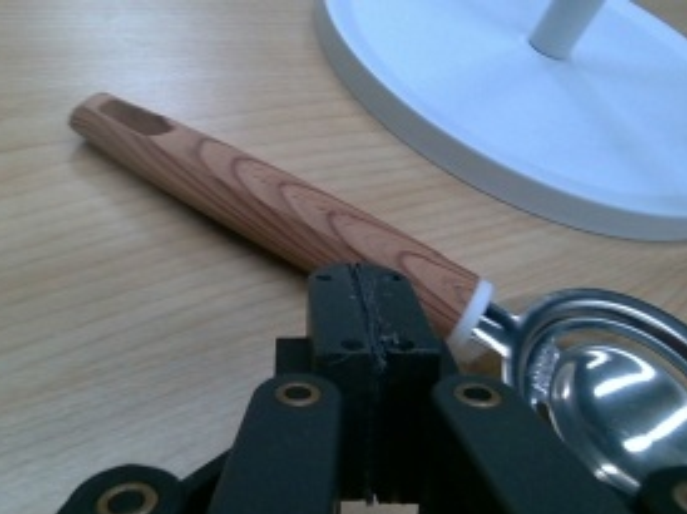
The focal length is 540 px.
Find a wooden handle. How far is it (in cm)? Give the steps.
Position in the image: (264, 204)
Endpoints: (75, 108), (463, 307)
Size in pixels = sqrt((463 - 75)**2 + (307 - 108)**2) = 436 px
Real size ~ 11.6 cm
Distance from the camera = focal length * real size / size in pixels = 540 * 11.6 / 436 = 14.4 cm
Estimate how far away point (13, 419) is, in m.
0.11
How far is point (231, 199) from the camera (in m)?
0.14
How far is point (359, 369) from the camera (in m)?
0.08
